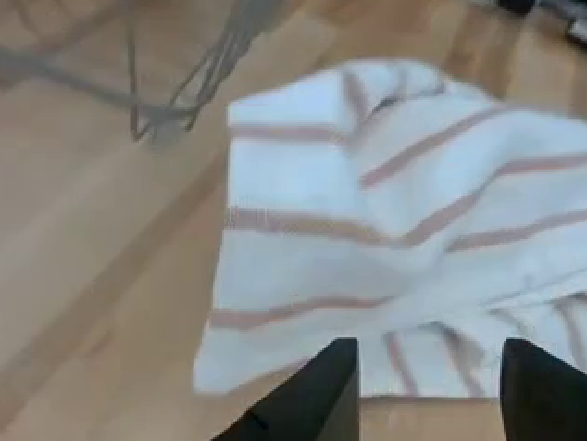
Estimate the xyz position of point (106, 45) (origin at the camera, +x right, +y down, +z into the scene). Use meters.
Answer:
(-0.106, -0.100, 0.369)

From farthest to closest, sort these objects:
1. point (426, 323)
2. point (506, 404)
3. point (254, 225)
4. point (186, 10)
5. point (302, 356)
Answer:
point (186, 10) → point (426, 323) → point (302, 356) → point (254, 225) → point (506, 404)

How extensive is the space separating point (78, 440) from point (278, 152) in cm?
11.7

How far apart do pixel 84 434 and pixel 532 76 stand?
1.424 feet

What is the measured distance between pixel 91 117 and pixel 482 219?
0.661 feet

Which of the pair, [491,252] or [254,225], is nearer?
[254,225]

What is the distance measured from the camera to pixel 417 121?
10.03 inches

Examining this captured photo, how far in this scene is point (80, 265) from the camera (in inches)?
10.08

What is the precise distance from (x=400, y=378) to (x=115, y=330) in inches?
4.55

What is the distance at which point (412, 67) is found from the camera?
0.255m

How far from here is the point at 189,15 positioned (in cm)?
41.3

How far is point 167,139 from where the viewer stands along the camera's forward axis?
32.3 centimetres

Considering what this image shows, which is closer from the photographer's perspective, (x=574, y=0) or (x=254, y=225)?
(x=254, y=225)

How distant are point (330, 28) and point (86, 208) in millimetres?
251

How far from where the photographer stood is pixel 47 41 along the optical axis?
1.171ft

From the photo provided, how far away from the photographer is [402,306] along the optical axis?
254mm

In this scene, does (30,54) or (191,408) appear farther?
(30,54)

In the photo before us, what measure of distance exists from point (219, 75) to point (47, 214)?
14.6cm

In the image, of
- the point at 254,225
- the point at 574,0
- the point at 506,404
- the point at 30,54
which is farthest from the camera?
the point at 574,0

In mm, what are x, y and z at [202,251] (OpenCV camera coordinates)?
(-40, 14, 276)

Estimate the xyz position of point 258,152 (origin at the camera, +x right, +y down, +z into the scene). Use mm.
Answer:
(-10, -21, 193)

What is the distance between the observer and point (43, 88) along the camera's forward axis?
32.9cm

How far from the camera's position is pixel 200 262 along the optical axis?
27.1 centimetres
